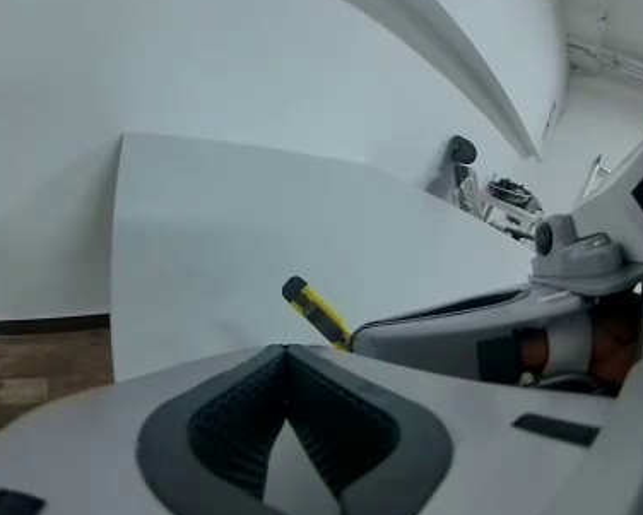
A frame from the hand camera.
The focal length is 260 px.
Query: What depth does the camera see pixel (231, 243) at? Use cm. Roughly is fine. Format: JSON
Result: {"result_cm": 27}
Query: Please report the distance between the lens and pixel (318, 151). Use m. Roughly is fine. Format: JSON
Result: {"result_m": 0.94}
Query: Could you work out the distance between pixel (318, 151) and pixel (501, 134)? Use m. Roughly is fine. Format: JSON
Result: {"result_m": 2.06}
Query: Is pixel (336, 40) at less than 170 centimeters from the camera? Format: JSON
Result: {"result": true}
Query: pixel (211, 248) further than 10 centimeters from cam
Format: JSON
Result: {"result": true}
